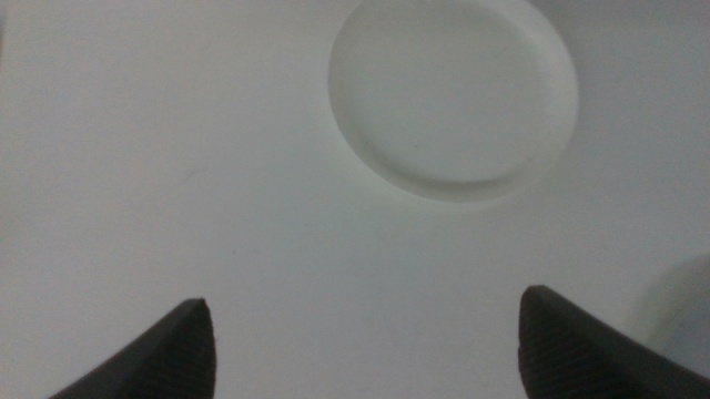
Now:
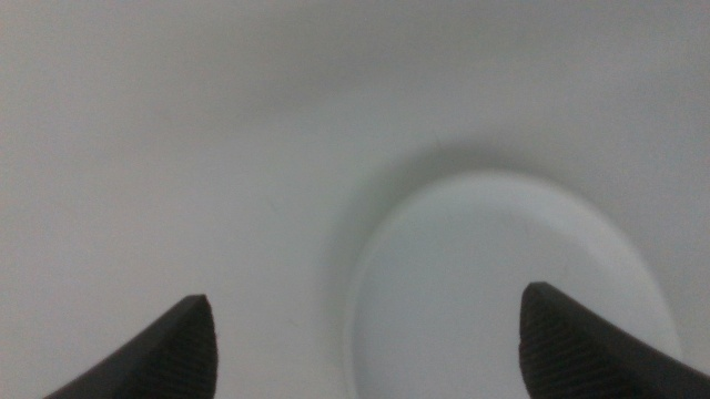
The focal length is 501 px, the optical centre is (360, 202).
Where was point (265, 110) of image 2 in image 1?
[616, 142]
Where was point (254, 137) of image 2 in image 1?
[602, 164]
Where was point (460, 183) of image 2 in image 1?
out of view
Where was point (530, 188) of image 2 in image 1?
out of view
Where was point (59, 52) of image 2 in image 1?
[467, 55]
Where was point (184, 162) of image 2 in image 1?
[544, 171]
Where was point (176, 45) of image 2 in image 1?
[556, 68]
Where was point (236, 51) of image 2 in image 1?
[602, 83]
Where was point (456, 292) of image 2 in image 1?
out of view
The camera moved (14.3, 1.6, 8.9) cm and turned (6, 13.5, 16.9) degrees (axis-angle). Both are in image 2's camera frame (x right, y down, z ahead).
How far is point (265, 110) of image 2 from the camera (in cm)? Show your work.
Same point in image 1: (616, 142)
Lens distortion: small
Without the rotation = (616, 142) rotated by (-6, -13.5, -16.9) degrees = (462, 148)
Parallax in x = 462 − 265 = 197 px
Pixels from centre = 462 − 360 = 102 px
Depth = (focal length × move right − pixels from centre × move ahead) ÷ parallax = (501 × 14.3 − 102 × 8.9) ÷ 197 = (7164.3 − 907.8) ÷ 197 = 6256.5 ÷ 197 = 31.8 cm
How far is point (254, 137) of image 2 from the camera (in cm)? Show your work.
Same point in image 1: (602, 164)
Lens distortion: small
Without the rotation = (602, 164) rotated by (-6, -13.5, -16.9) degrees = (457, 170)
Parallax in x = 457 − 254 = 203 px
Pixels from centre = 457 − 360 = 97 px
Depth = (focal length × move right − pixels from centre × move ahead) ÷ parallax = (501 × 14.3 − 97 × 8.9) ÷ 203 = (7164.3 − 863.3) ÷ 203 = 6301 ÷ 203 = 31.0 cm
